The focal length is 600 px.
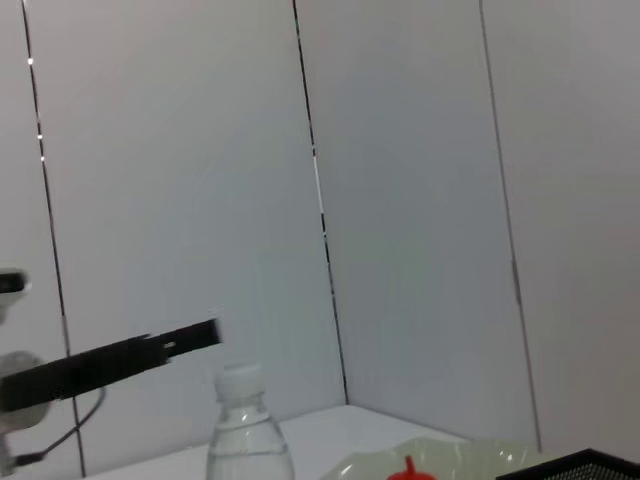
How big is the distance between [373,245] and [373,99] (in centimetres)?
20.8

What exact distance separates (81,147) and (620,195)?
67.7cm

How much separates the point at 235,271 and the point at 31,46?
0.42 meters

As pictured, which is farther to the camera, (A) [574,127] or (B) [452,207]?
(B) [452,207]

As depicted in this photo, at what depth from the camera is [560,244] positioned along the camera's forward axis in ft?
1.95

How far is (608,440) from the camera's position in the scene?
57.3 cm

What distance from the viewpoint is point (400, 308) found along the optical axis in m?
0.84

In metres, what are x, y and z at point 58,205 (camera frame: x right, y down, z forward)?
(-0.363, -0.048, 0.826)

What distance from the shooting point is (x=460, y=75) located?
0.69m

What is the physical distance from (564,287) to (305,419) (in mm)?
486

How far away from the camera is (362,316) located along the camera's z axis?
0.93m

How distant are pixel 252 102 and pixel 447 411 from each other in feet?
1.80

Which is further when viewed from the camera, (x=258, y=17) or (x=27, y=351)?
(x=258, y=17)

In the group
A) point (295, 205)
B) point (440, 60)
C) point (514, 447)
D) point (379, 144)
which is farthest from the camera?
point (295, 205)

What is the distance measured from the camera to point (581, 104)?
1.837ft

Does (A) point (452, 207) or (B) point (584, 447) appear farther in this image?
(A) point (452, 207)

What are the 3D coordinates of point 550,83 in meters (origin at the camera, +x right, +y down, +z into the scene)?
(0.215, -0.152, 0.587)

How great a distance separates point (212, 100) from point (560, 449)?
67.2 centimetres

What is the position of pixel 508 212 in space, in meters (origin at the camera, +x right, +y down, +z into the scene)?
(0.194, -0.031, 0.650)

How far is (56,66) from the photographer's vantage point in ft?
2.75

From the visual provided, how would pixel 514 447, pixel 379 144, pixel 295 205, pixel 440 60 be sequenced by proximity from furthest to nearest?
pixel 295 205 > pixel 379 144 > pixel 440 60 > pixel 514 447

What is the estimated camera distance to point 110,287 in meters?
0.85

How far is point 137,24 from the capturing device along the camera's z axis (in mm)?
893
